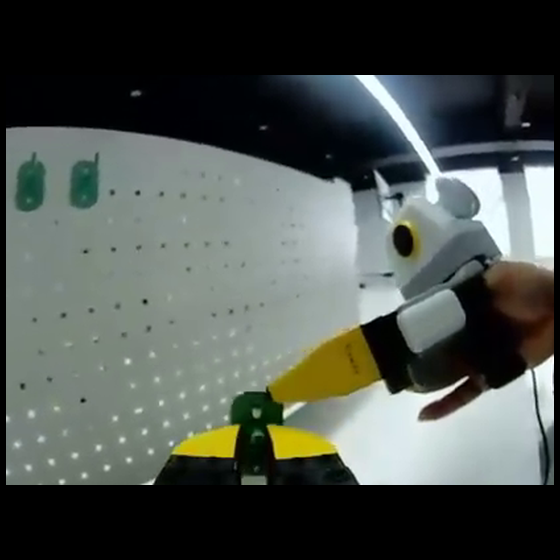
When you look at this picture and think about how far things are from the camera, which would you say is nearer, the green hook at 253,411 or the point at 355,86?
The green hook at 253,411
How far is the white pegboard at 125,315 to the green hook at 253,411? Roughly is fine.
0.17 meters
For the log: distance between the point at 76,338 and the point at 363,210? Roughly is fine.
5.54 meters
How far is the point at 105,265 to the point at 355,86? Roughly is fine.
3.26 meters
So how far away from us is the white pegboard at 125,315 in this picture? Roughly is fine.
0.22 meters
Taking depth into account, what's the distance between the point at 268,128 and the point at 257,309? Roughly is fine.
3.28 meters
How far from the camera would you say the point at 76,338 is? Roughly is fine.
0.18 meters
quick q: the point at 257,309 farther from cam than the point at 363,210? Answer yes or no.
No
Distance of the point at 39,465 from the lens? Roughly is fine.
0.13 meters
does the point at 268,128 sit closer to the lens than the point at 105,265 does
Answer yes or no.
No
